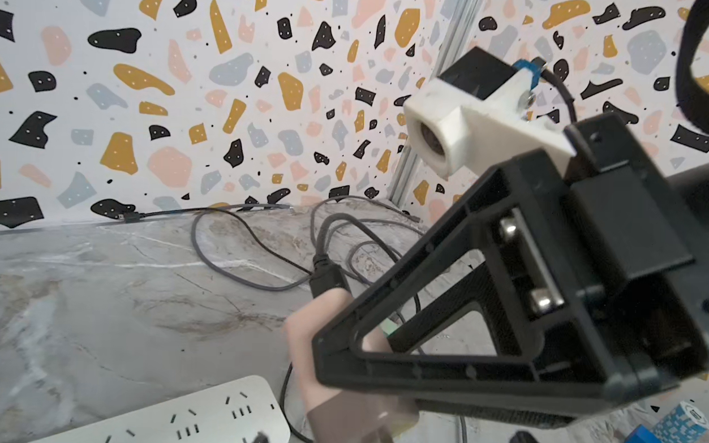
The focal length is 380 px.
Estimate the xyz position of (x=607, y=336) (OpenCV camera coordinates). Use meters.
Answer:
(0.058, 0.025, 0.081)

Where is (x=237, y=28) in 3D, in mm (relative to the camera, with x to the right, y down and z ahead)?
(-149, -234, 525)

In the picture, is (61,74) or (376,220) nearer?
(61,74)

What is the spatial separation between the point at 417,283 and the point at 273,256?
47.9 centimetres

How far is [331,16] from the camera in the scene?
0.597m

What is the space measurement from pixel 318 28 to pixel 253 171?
0.232 m

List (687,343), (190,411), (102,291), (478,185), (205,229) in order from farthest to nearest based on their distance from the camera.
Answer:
(205,229), (102,291), (190,411), (478,185), (687,343)

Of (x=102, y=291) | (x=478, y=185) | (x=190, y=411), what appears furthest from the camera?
(x=102, y=291)

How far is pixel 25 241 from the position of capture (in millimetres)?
457

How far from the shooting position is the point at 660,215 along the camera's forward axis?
0.080 metres

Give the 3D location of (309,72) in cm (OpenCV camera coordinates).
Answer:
(-6.8, -21.9, 62.2)

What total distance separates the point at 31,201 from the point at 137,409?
0.286 meters

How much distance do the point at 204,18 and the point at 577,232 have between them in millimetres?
526

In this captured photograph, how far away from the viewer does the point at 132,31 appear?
1.504 feet

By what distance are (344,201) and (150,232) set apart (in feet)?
1.239

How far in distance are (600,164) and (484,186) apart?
2.9cm

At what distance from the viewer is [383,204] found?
828 mm

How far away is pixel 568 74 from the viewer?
656 millimetres

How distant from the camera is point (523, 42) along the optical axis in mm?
703

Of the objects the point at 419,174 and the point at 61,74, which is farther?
the point at 419,174

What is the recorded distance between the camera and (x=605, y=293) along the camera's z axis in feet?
0.269

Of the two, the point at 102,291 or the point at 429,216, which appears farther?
the point at 429,216

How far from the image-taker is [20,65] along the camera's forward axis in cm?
41.2
